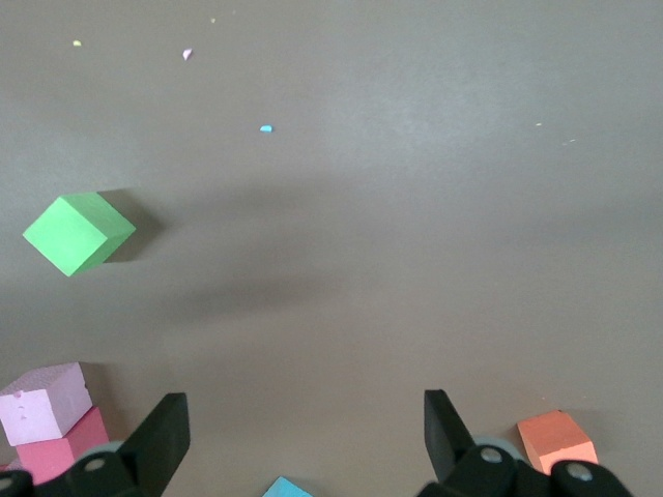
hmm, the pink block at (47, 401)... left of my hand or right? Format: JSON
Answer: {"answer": "left"}
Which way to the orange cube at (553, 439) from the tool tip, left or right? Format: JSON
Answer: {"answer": "right"}
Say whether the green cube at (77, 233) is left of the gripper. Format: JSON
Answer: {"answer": true}
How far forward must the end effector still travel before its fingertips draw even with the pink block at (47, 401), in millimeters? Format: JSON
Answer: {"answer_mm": 254}
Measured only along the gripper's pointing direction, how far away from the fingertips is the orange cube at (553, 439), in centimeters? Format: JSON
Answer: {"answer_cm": 27.1}
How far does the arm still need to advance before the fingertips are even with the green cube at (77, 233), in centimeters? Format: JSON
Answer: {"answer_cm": 23.2}
